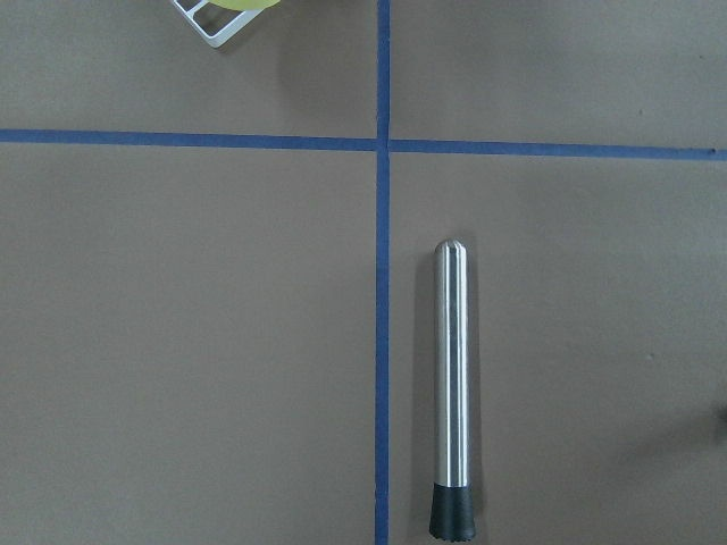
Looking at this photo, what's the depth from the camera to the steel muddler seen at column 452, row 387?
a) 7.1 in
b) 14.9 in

b

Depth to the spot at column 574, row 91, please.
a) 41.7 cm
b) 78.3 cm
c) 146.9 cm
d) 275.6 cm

a

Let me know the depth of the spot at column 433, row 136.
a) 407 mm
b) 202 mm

a

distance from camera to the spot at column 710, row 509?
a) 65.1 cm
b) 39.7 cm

b

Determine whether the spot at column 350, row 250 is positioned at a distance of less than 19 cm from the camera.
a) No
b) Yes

a

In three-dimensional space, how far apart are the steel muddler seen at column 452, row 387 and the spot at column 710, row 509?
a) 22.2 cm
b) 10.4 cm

a

